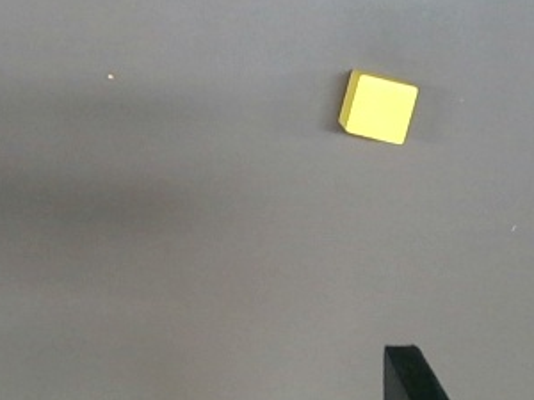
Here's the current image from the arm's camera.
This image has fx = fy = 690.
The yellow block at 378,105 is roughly 6 cm across.
